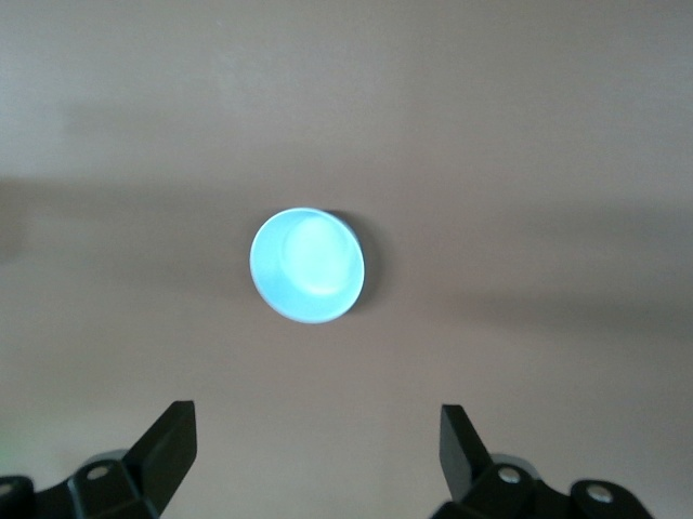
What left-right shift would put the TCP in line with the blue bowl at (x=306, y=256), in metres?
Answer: 0.032 left
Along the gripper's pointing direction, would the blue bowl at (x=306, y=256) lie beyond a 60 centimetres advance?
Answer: No
